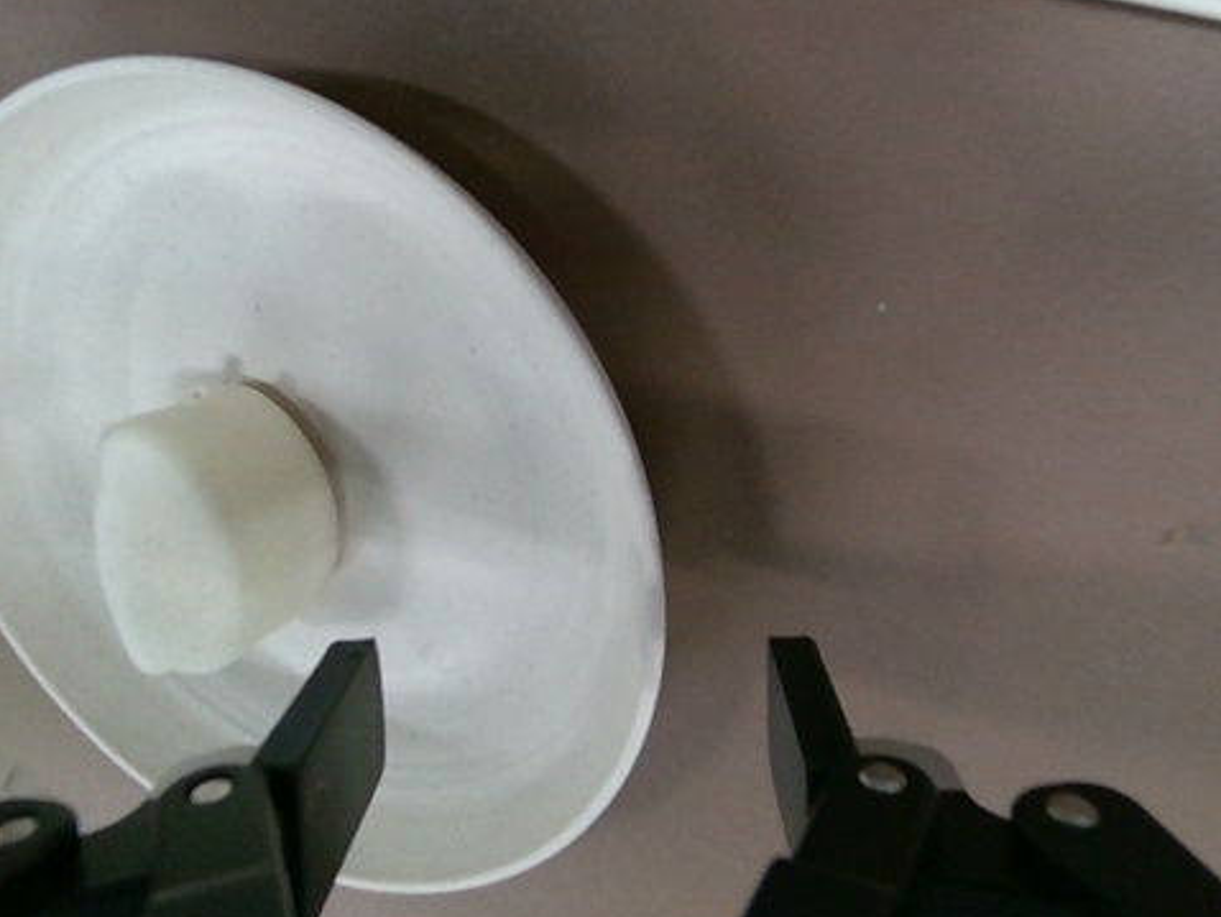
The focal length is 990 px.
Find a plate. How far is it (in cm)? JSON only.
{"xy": [151, 228], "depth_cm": 22.7}
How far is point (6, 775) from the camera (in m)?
0.34
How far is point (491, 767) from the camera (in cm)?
23.0
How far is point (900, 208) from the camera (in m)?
0.17
